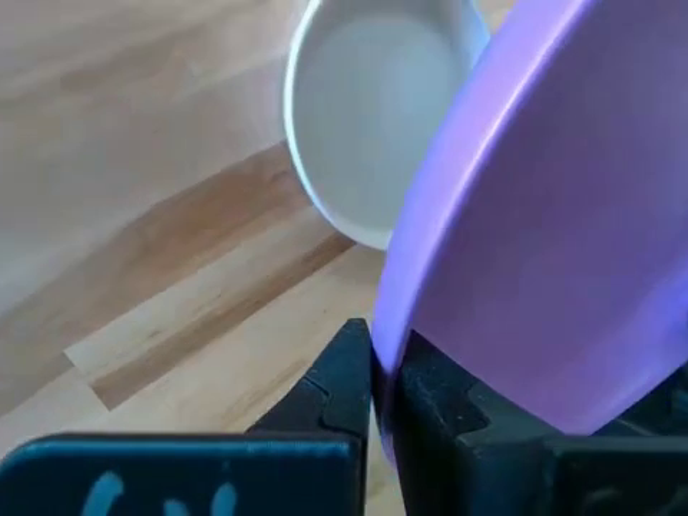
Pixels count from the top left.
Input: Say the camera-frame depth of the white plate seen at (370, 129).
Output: Close to 315 millimeters.
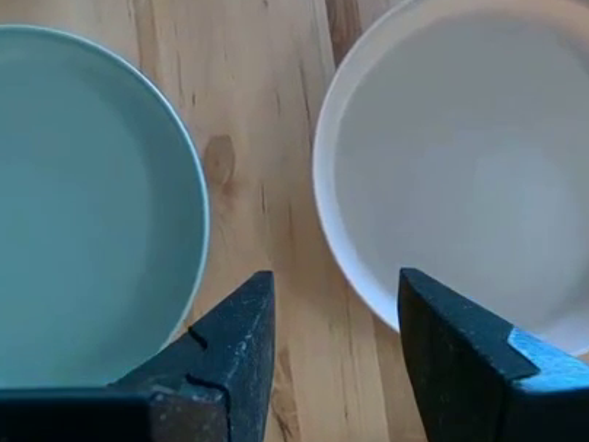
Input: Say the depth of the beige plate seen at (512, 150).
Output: Close to 240 millimeters.
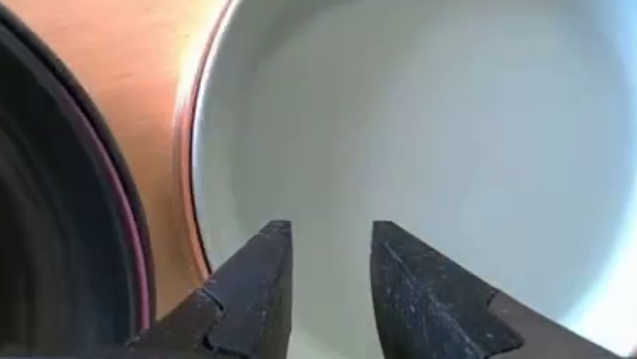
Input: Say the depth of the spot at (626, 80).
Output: Close to 223 millimeters.
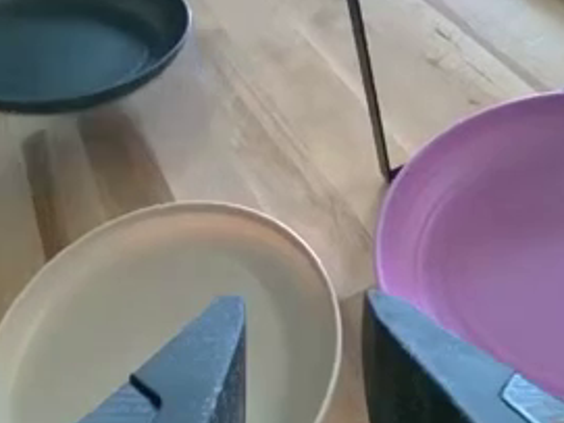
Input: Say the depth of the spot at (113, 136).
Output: Close to 473 millimeters.
